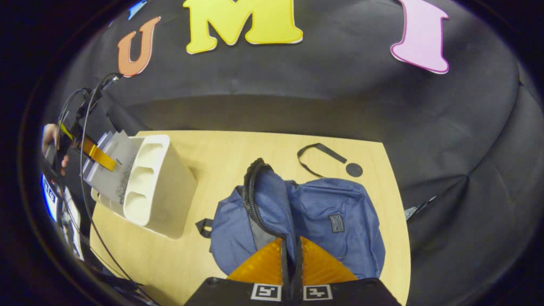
Point (214, 83) to point (227, 67), how far, in millimetres? Roughly is fine. Format: JSON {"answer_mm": 78}
In this picture, how far from the camera is point (267, 62), in millimetres? Roughly is fine. Format: JSON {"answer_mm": 428}
Give the depth of point (214, 83) relative to the camera. Report lengths in millimetres. Roughly is fine. Format: JSON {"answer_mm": 512}
How far does the camera sit from point (227, 67), in millimetres? Roughly is fine. Format: JSON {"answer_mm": 462}
